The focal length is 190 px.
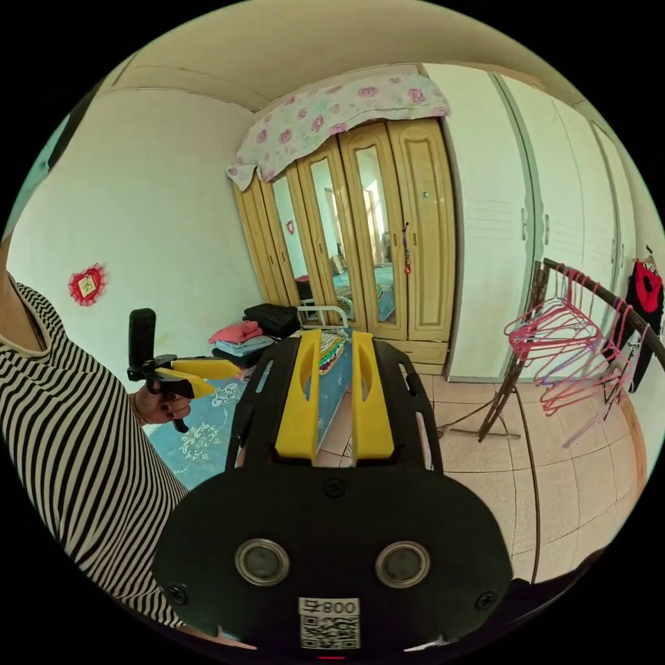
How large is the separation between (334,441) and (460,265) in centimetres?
195.8

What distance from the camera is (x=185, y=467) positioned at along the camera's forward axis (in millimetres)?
847

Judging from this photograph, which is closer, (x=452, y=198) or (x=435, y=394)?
(x=452, y=198)

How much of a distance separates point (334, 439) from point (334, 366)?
0.72 metres

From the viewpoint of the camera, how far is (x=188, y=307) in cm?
157.5

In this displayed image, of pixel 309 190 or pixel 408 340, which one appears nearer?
pixel 309 190

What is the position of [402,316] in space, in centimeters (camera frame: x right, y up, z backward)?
(71.7, 23.6, -191.6)

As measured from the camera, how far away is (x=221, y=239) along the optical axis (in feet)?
5.85

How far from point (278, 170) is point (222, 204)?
75.6 cm

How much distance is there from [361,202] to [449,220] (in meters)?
0.78

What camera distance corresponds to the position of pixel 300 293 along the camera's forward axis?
87.70 inches

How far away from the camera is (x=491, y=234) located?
1125mm

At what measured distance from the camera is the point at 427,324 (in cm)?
186.7

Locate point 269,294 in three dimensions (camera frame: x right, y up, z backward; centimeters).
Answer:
(-77.6, 56.6, -229.2)

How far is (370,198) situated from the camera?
144.8 cm

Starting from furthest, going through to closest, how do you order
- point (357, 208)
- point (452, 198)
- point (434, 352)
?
1. point (434, 352)
2. point (357, 208)
3. point (452, 198)

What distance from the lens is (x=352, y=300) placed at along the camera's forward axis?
2.02 m

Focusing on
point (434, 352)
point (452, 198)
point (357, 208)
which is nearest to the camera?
point (452, 198)

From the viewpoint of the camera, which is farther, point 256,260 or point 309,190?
point 256,260

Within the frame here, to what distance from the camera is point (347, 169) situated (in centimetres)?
134.5

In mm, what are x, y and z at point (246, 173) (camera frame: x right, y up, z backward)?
(-948, 1822, -1539)

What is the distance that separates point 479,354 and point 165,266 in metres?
3.19

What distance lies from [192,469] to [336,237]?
2.22m
